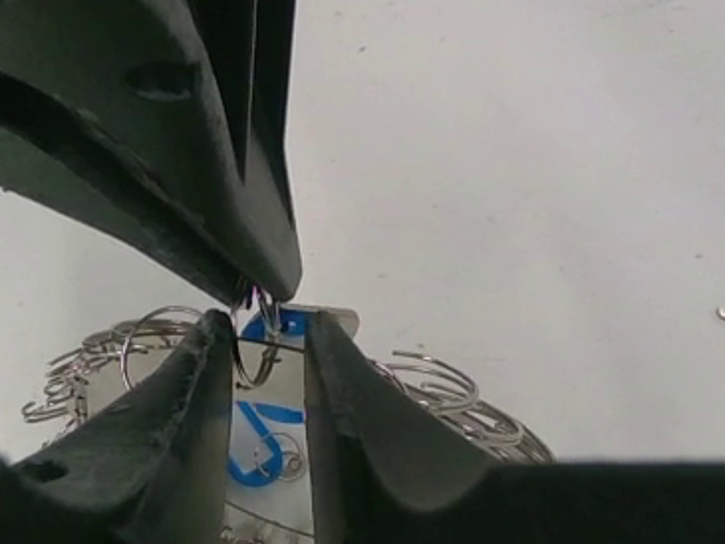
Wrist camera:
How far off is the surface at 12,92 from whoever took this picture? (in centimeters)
8.3

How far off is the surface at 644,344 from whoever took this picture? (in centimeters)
35.1

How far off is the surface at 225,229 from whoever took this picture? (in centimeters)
11.8

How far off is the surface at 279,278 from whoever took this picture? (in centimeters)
13.9

